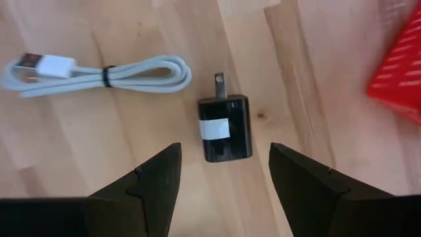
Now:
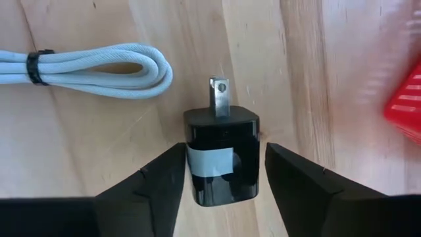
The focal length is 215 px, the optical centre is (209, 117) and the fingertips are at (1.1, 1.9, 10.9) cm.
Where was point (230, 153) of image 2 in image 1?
[226, 122]
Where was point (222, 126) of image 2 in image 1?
[219, 102]
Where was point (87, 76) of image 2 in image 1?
[136, 79]
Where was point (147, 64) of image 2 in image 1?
[174, 68]
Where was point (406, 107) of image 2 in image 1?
[386, 85]
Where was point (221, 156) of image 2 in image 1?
[220, 124]
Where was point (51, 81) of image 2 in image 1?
[115, 84]
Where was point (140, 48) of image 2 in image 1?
[168, 58]
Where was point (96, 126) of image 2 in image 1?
[142, 114]
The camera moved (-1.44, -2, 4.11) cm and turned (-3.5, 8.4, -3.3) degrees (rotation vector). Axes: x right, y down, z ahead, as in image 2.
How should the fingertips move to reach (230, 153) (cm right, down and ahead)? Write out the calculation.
In image 1: (226, 122)
Lens distortion: small
Corrected for the turn = (226, 122) rotated by (3.5, -8.4, 3.3) degrees = (194, 109)
Parallax in y = 109 - 153 = -44 px
Pixels from centre = 109 - 117 = -8 px
Depth = (focal length * move down - pixels from centre * move ahead) / parallax = (215 * (-2) - (-8) * 4.11) / (-44) = (-430 - (-32.88)) / (-44) = -397.12 / (-44) = 9.0 cm
Right of the camera = (x - centre x) * depth / focal length = (230 - 209) * 9.0 / 215 = 0.9 cm
Down from the camera = (y - centre y) * depth / focal length = (153 - 117) * 9.0 / 215 = 1.5 cm
From the fingertips = (right, down, depth) - fingertips = (0.9, 1.5, 9.0) - (1.1, 1.9, 10.9) = (-0.2, -0.4, -1.9) cm
Between the fingers? yes
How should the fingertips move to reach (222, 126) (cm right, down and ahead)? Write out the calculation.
In image 1: (219, 102)
Lens distortion: small
Corrected for the turn = (219, 102) rotated by (3.5, -8.4, 3.3) degrees = (189, 88)
Parallax in y = 88 - 126 = -38 px
Pixels from centre = 88 - 117 = -29 px
Depth = (focal length * move down - pixels from centre * move ahead) / parallax = (215 * (-2) - (-29) * 4.11) / (-38) = (-430 - (-119.19)) / (-38) = -310.81 / (-38) = 8.2 cm
Right of the camera = (x - centre x) * depth / focal length = (222 - 209) * 8.2 / 215 = 0.5 cm
Down from the camera = (y - centre y) * depth / focal length = (126 - 117) * 8.2 / 215 = 0.3 cm
From the fingertips = (right, down, depth) - fingertips = (0.5, 0.3, 8.2) - (1.1, 1.9, 10.9) = (-0.6, -1.6, -2.7) cm
Between the fingers? no
